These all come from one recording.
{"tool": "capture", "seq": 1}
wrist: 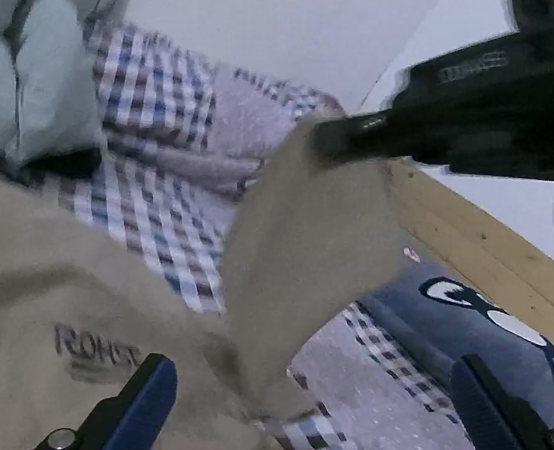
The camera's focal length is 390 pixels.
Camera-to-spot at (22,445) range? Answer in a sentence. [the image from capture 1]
The depth is 144 millimetres.

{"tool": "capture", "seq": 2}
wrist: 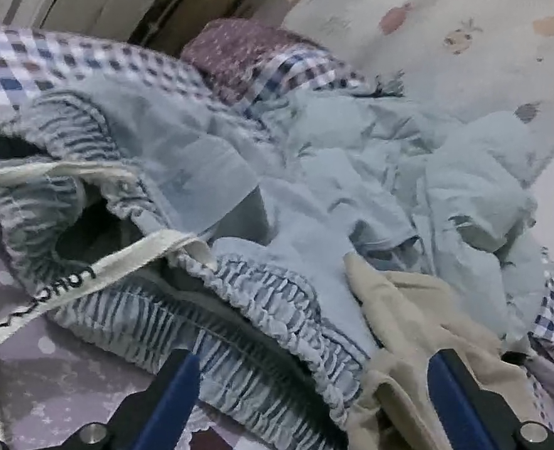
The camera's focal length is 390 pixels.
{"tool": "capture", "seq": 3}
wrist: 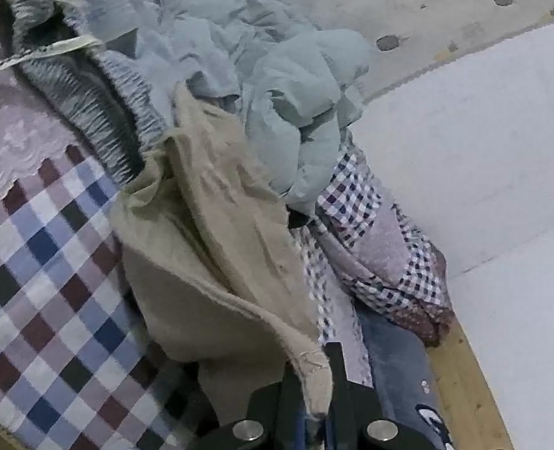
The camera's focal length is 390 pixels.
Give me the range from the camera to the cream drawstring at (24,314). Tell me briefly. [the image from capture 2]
Around 133 millimetres.

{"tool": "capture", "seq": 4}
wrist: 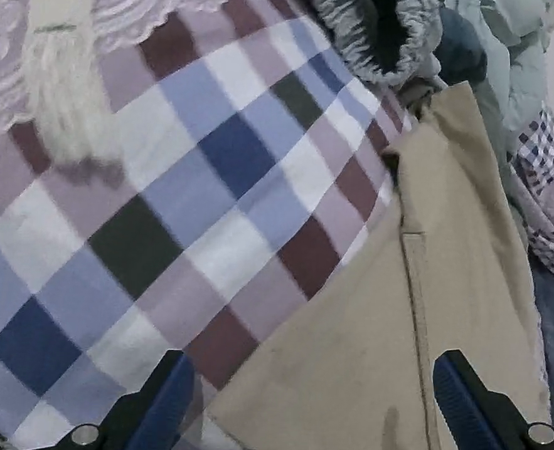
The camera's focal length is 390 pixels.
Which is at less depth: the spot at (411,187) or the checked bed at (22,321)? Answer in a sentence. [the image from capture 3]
The checked bed at (22,321) is the nearer one.

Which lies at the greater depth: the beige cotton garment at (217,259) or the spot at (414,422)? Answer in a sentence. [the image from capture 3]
It's the spot at (414,422).

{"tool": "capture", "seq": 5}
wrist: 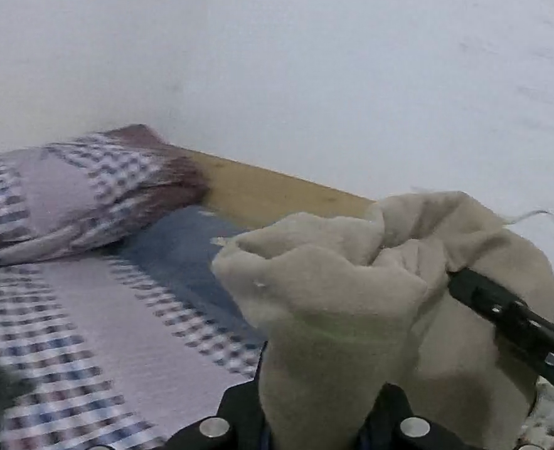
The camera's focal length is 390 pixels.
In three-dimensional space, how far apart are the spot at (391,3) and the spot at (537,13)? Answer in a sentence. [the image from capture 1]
I'd say 1574 millimetres.

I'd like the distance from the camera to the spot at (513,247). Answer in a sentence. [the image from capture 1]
I'd say 936 millimetres.

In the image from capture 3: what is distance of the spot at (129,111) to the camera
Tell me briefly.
Maybe 388 millimetres.

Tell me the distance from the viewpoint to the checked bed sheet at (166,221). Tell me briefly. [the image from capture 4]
Looks like 124 millimetres.

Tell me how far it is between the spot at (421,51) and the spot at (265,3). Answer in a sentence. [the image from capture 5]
My estimate is 724 millimetres.

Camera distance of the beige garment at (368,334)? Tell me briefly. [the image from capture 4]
Roughly 168 millimetres.

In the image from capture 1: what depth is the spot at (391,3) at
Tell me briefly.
Approximately 1388 millimetres.

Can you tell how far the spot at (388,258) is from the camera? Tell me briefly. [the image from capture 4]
183 millimetres.

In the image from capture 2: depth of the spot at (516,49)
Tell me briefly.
Depth: 1084 millimetres.

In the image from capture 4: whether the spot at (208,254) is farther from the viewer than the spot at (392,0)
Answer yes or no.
No

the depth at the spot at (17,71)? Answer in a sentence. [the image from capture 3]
I'd say 282 millimetres.

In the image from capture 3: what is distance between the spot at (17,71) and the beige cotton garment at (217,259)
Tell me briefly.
Close to 329 millimetres.

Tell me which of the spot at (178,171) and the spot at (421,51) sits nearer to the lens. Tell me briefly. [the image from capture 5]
The spot at (421,51), I think.

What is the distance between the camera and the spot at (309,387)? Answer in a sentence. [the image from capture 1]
The spot at (309,387) sits about 451 millimetres away.

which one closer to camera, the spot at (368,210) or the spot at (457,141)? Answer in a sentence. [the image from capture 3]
The spot at (368,210) is nearer.

